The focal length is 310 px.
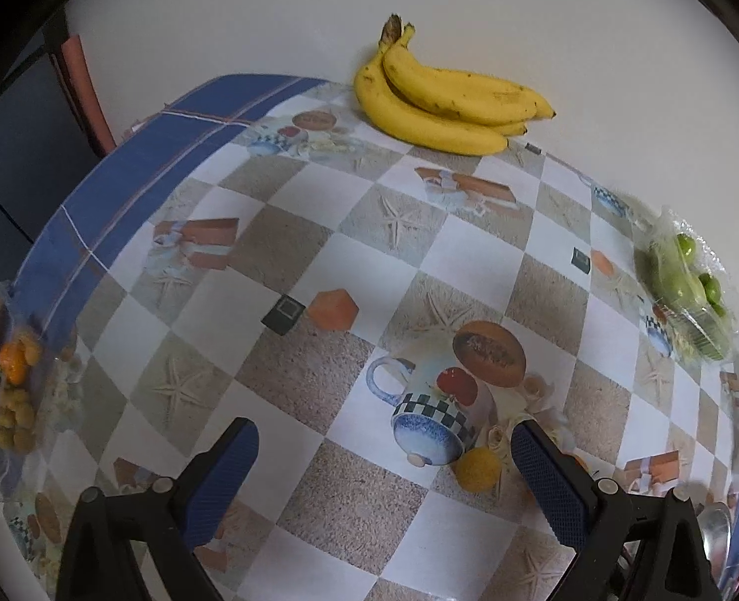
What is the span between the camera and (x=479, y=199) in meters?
0.242

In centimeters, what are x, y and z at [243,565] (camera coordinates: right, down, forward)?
(-7.6, 14.9, 11.5)

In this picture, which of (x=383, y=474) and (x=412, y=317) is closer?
(x=383, y=474)

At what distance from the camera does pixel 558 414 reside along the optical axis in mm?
162

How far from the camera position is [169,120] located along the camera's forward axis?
12.98 inches

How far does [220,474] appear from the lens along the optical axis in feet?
0.238

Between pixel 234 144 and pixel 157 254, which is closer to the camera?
pixel 157 254

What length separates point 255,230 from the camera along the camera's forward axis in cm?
21.9

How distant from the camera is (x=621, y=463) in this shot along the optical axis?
0.142 meters

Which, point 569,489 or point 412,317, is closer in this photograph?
point 569,489

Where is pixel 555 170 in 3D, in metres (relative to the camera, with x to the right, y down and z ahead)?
(0.210, -0.156, 0.282)

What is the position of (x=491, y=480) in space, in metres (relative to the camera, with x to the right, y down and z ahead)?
(0.064, 0.093, 0.131)

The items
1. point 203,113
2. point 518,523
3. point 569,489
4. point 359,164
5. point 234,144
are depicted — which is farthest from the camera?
point 203,113

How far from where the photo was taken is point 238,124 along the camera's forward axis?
0.299 meters

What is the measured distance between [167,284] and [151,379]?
0.074 m

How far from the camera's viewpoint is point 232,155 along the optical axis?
0.874ft

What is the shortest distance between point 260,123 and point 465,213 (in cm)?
25.5

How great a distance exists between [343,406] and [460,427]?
0.069 m

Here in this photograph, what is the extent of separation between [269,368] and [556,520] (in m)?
0.163

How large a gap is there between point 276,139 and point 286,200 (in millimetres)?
104

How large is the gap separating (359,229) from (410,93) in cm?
15.9

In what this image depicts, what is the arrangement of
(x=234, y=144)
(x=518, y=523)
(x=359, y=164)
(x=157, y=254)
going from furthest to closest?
1. (x=234, y=144)
2. (x=359, y=164)
3. (x=157, y=254)
4. (x=518, y=523)

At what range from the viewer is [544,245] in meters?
0.224
